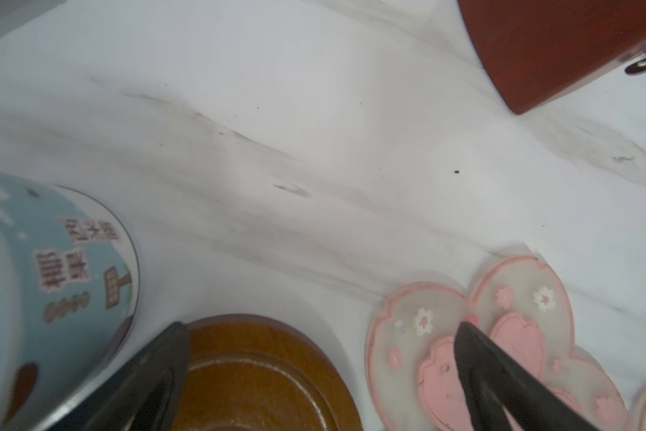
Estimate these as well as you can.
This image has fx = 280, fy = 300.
Sighting down the gripper, is the brown disc within 2 inches of that line? yes
